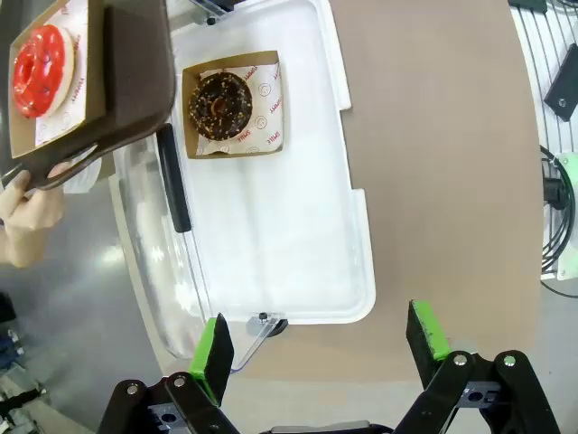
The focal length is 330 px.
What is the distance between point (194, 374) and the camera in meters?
0.10

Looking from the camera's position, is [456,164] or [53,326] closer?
[456,164]

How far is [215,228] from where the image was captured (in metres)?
0.47

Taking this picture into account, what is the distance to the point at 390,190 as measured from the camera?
1.318 ft

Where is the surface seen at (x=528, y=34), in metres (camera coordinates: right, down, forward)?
(0.431, -0.334, 0.400)

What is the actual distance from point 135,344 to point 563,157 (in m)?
2.12

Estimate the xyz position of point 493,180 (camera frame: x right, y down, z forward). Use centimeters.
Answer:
(26.3, -5.3, 36.1)

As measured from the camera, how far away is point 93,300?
177.4 centimetres

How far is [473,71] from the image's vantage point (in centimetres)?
33.7

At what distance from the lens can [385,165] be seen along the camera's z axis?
0.40 meters

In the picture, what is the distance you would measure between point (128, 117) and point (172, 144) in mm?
43

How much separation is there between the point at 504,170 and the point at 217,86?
1.283ft

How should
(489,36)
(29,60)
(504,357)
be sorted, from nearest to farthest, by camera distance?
(504,357), (29,60), (489,36)

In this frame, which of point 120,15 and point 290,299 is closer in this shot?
point 120,15

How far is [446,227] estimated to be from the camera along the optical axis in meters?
0.39

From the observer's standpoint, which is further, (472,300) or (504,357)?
(472,300)

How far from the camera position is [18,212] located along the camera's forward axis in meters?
0.25

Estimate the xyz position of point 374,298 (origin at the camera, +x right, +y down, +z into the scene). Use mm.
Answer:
(112, 101, 411)

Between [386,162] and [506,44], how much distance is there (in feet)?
0.78

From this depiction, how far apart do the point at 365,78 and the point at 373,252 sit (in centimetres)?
22.7

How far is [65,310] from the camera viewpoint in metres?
1.91

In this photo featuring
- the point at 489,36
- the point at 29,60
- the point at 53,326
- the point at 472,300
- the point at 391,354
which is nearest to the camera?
the point at 29,60

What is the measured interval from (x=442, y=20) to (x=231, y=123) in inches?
12.26
